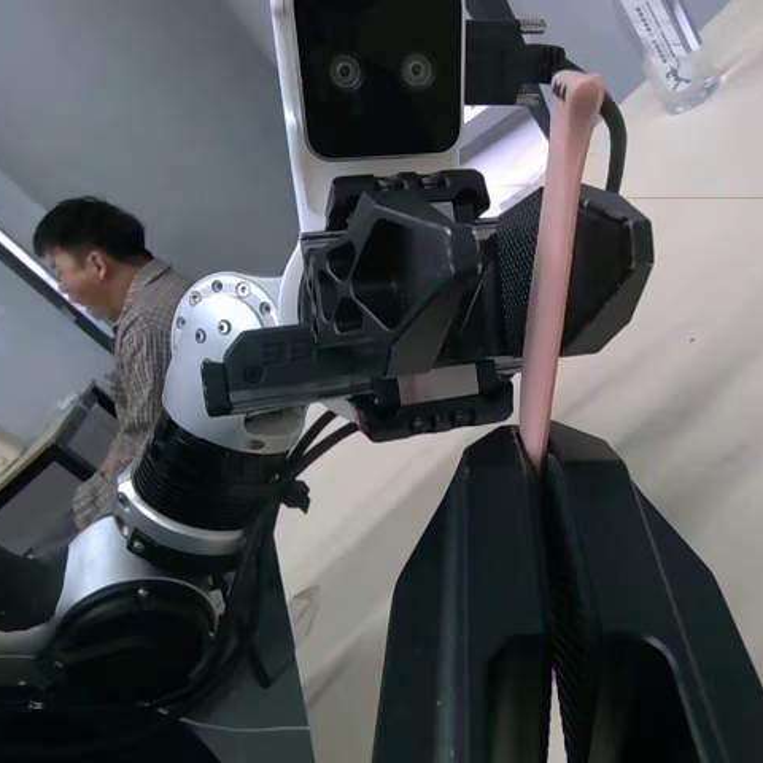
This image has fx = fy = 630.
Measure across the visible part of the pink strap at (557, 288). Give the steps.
Physical size ≈ 4.8 cm
Edge pixels: (538, 468), (580, 74)
Size in the image = √((580 - 538)² + (468 - 74)²) = 396 px
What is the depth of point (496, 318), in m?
0.14
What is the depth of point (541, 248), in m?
0.08
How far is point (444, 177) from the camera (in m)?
0.15
